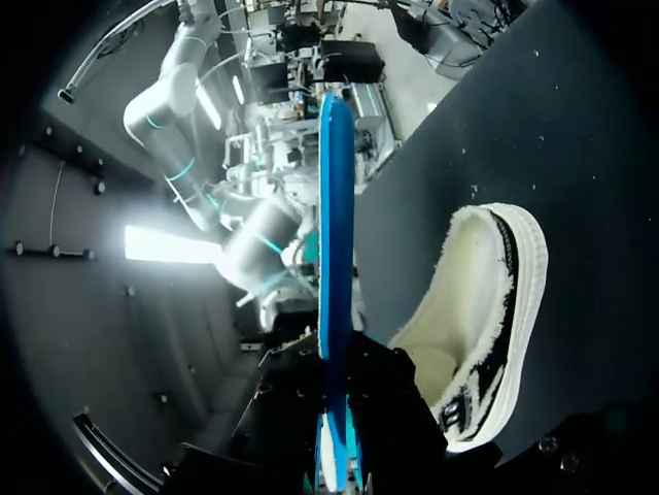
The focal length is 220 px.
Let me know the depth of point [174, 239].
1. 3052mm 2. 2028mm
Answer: 2. 2028mm
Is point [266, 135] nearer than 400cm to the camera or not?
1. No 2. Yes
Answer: 2. Yes
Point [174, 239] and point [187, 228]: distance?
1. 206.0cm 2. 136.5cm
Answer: 2. 136.5cm
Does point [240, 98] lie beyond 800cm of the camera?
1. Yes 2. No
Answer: 2. No
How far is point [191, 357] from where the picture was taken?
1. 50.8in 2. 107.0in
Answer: 2. 107.0in
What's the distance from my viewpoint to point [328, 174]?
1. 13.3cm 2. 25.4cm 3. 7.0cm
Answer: 3. 7.0cm
